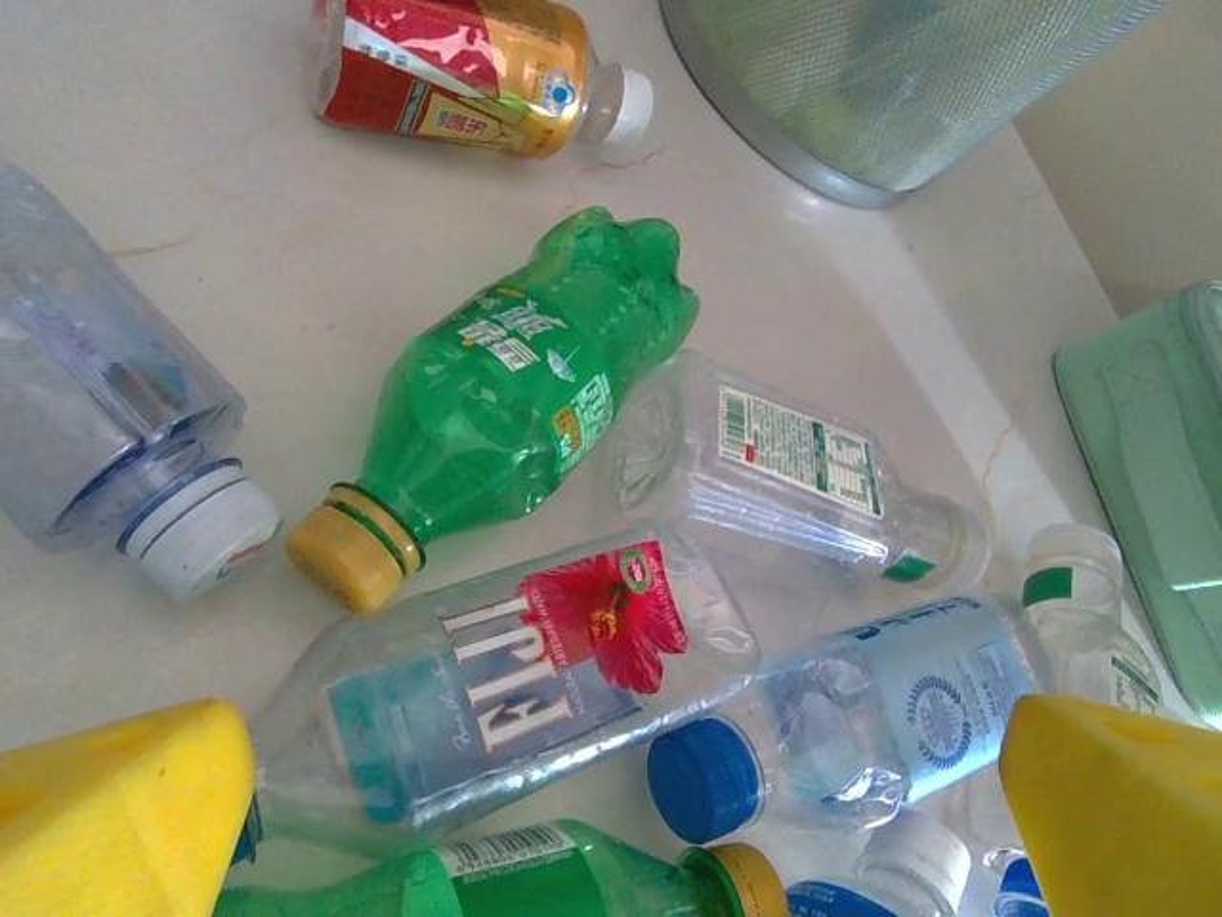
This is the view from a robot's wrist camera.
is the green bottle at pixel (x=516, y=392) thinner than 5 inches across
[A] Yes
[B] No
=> A
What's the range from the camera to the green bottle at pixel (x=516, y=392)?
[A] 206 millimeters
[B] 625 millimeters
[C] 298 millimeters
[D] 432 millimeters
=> A
